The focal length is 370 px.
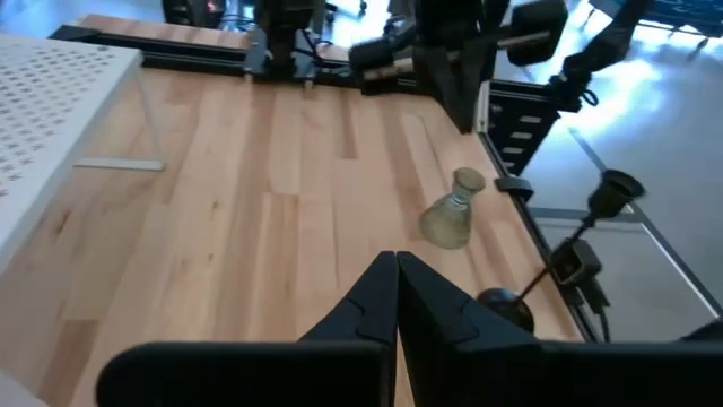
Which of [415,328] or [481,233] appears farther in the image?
[481,233]

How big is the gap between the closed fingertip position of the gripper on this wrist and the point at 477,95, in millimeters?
278

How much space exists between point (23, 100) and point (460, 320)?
1.319 ft

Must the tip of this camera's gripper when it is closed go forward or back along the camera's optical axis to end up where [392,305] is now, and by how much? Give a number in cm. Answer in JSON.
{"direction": "back", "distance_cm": 3.8}

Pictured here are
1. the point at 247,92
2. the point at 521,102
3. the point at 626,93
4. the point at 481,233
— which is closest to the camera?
the point at 481,233

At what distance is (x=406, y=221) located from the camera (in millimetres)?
506

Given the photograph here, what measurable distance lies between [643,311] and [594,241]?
0.393 m

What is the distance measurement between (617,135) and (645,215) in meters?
0.946

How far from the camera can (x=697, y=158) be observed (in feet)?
8.866

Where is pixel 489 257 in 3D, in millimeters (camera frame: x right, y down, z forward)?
(166, 66, 484)

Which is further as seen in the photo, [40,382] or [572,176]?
[572,176]

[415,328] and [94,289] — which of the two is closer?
[415,328]

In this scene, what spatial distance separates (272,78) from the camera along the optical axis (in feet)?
2.275

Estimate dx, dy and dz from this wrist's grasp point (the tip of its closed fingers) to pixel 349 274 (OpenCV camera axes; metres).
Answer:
(-0.027, 0.059, 0.321)

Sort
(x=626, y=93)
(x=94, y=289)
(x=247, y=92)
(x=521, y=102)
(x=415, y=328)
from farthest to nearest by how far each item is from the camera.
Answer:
(x=626, y=93), (x=521, y=102), (x=247, y=92), (x=94, y=289), (x=415, y=328)

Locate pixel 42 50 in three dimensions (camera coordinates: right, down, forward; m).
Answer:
(-0.318, -0.155, 0.358)

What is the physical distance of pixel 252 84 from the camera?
68.8 centimetres

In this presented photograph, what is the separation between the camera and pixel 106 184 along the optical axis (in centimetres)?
46.1

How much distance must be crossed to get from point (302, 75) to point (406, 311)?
68.2 centimetres

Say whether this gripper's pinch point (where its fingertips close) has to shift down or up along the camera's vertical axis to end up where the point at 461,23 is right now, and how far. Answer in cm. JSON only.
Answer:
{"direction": "up", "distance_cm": 18.2}

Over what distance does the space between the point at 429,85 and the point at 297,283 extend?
25.1 centimetres

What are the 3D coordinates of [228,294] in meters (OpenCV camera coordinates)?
(-0.143, 0.092, 0.386)

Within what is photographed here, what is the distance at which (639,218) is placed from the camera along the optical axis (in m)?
2.052

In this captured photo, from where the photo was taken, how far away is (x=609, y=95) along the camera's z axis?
3.283 meters

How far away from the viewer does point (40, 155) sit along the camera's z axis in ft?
0.867

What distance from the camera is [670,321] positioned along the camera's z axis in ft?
5.131

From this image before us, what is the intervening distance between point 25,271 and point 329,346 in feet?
1.560
